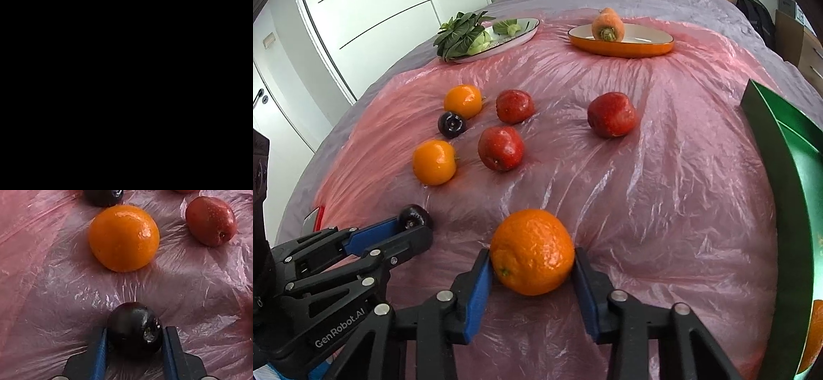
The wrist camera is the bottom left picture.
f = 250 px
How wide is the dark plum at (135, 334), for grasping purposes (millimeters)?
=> around 24 millimeters
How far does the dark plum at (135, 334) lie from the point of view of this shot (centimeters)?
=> around 10.6 centimeters
